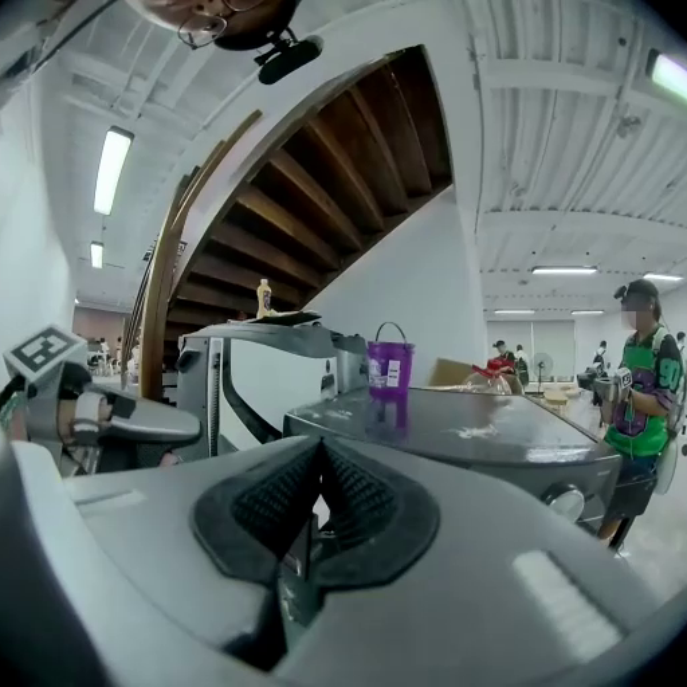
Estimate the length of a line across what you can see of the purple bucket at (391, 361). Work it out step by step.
Actual size ≈ 14.2 cm
Edge pixels: (368, 361), (411, 361)
Apparent size = 411 - 368 = 43 px
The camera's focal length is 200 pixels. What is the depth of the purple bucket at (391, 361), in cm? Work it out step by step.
Distance = focal length × actual size / apparent size = 200 × 14.2 / 43 = 66.0 cm
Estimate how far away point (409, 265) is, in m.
1.651
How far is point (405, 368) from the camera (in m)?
0.631
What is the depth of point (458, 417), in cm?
37.5
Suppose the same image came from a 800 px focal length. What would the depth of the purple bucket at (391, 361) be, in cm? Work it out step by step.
Distance = focal length × actual size / apparent size = 800 × 14.2 / 43 = 264.2 cm
